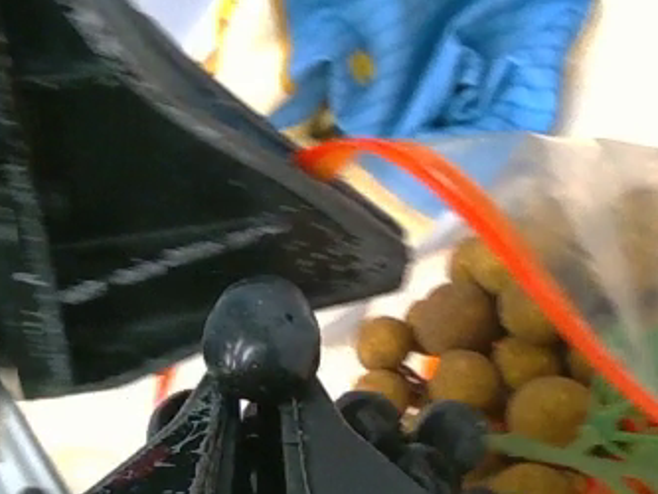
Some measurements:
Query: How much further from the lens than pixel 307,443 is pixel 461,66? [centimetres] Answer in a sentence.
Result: That's about 30.4 cm.
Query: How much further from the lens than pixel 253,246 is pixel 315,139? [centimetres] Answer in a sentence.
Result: That's about 31.4 cm.
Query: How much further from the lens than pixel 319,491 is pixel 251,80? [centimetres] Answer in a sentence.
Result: That's about 33.3 cm.
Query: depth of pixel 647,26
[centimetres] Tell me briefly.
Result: Estimated at 39.8 cm.
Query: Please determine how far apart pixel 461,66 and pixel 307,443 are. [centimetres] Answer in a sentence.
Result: It's about 33.5 cm.
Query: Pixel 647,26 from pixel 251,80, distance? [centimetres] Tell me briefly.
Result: Estimated: 20.2 cm.
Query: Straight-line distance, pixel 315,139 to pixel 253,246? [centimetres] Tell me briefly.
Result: Close to 32.0 cm.
